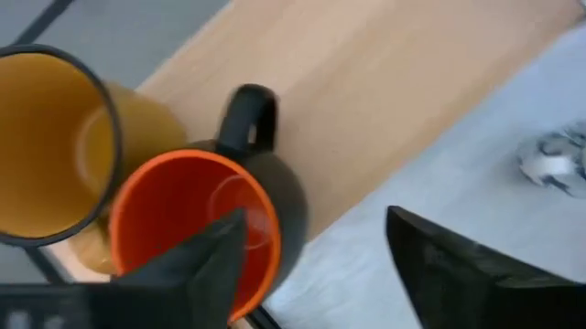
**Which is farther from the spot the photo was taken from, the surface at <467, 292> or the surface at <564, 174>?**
The surface at <564, 174>.

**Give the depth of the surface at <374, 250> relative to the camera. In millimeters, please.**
380mm.

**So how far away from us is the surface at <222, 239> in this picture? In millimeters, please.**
74mm.

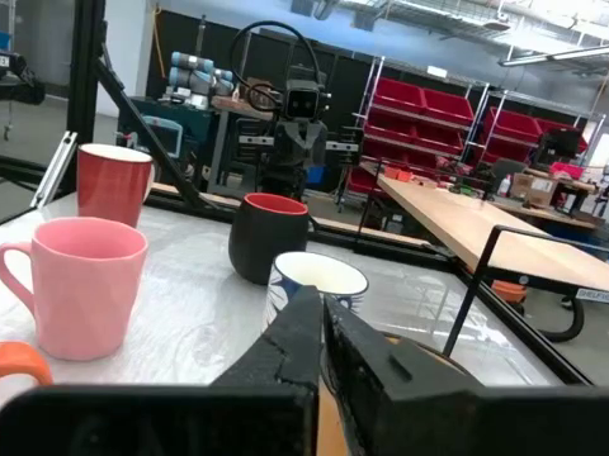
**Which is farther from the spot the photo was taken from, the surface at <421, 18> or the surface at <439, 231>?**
The surface at <421, 18>.

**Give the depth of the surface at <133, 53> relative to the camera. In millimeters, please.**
4702mm.

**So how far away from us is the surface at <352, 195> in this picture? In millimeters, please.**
4688mm.

